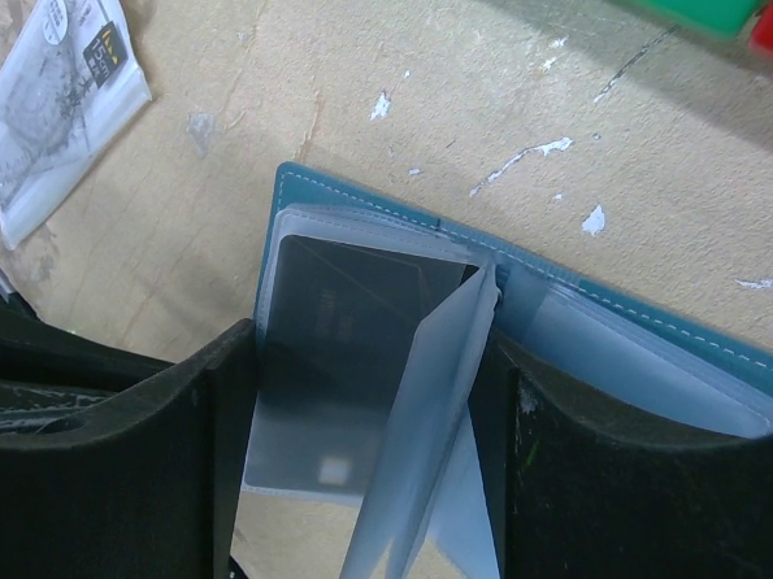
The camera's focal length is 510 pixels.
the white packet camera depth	24.0 centimetres.
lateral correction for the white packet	14.0 centimetres to the left.
